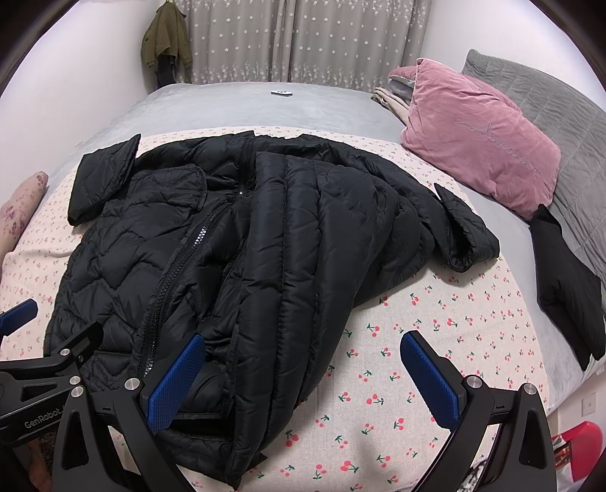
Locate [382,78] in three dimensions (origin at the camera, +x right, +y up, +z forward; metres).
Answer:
(0.487, 1.163, 1.058)

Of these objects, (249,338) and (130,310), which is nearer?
(249,338)

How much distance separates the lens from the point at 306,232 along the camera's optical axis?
145mm

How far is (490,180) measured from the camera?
0.500 metres

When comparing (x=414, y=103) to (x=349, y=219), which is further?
(x=414, y=103)

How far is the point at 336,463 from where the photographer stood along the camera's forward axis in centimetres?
15.8

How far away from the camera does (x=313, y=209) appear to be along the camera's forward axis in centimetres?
15.4

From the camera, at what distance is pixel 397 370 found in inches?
8.75

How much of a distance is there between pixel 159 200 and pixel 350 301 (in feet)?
1.059

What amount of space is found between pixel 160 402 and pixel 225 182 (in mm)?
381

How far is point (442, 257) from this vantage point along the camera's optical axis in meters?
0.306

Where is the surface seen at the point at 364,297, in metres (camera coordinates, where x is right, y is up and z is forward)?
(0.068, -0.038, 0.257)

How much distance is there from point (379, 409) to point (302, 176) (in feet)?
0.747

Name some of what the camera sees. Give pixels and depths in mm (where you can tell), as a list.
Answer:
- grey blanket (227, 110): 671 mm
- pink velvet pillow (481, 140): 465 mm
- small remote (282, 93): 853 mm
- black garment (568, 288)

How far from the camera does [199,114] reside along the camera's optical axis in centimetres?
64.8

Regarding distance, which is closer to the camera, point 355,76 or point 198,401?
point 198,401

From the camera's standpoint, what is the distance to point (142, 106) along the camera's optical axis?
2.629 ft

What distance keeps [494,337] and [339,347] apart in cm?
24.8
